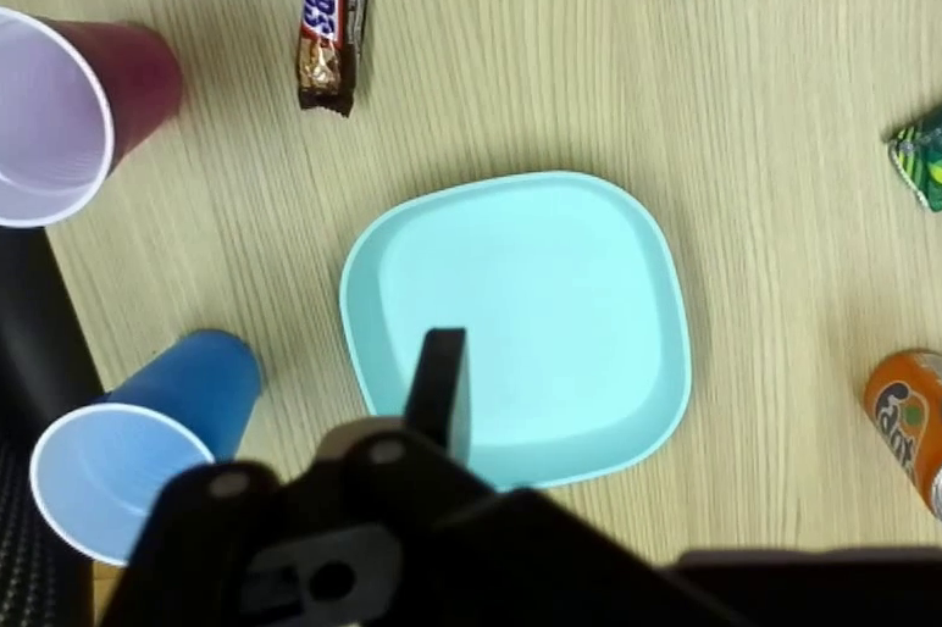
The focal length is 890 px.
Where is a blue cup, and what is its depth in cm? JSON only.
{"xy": [145, 431], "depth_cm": 45.2}
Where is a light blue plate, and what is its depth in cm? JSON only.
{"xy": [525, 260], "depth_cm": 50.7}
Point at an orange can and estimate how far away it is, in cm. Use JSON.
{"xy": [904, 392], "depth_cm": 48.6}
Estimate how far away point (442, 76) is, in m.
0.48
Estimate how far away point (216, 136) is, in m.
0.49
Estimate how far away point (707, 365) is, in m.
0.53
